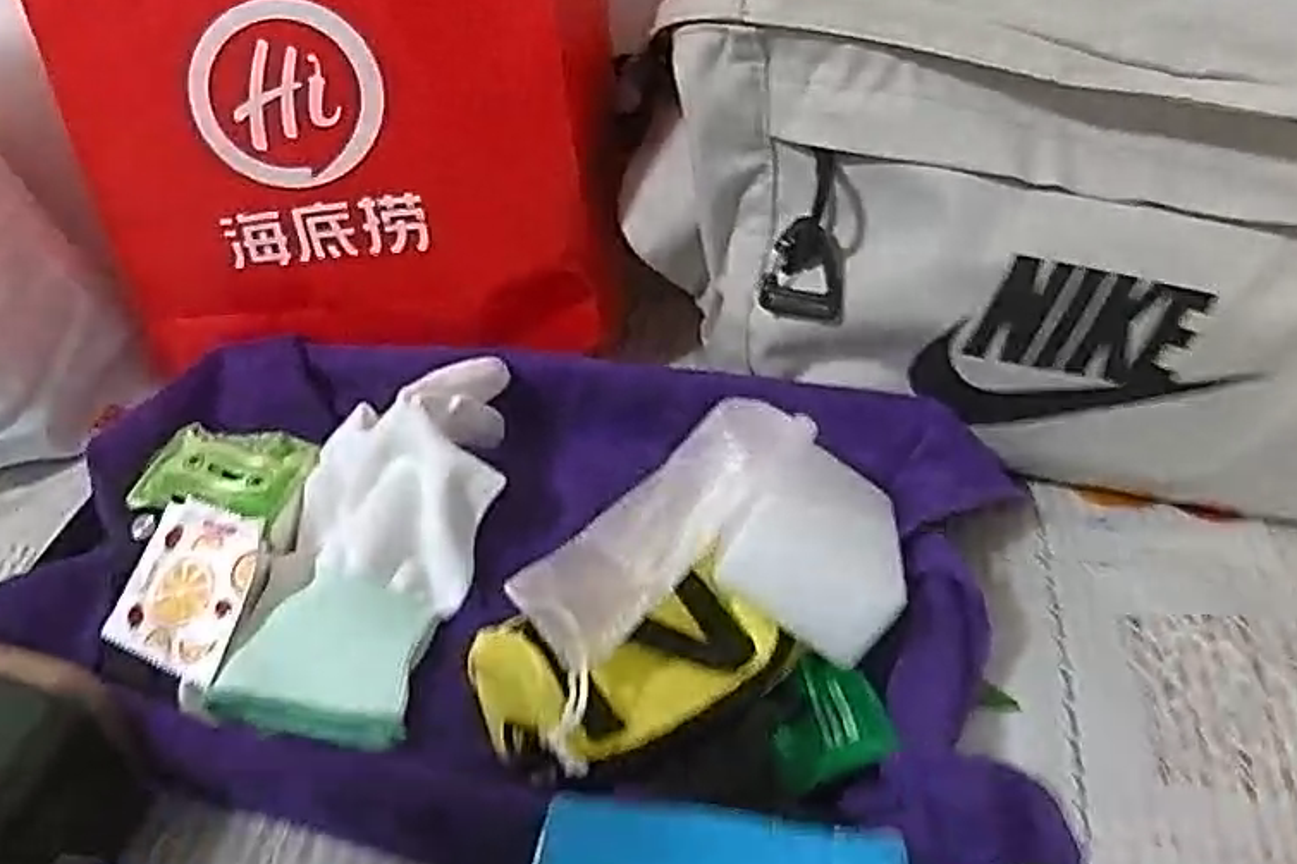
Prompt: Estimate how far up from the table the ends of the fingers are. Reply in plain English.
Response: I'd estimate 15.6 cm.

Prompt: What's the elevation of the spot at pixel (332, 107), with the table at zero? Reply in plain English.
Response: Its height is 14.8 cm.

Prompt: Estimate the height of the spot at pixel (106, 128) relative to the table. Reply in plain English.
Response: It's 15.5 cm up.

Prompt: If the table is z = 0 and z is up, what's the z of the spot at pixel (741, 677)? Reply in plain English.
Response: Its height is 3.3 cm.

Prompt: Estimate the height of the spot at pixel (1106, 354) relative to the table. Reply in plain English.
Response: Its height is 6.8 cm.

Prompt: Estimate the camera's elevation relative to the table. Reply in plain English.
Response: The camera is at 27.1 cm.

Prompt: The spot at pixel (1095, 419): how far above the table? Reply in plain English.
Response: Its height is 4.1 cm.

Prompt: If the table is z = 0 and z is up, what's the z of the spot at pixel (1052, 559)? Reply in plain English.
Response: Its height is 0.0 cm.

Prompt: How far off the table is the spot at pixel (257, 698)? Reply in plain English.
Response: It's 1.7 cm up.

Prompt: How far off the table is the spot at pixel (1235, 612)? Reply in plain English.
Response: It's 0.0 cm up.

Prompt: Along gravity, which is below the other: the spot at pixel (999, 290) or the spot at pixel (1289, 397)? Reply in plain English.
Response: It's the spot at pixel (1289, 397).

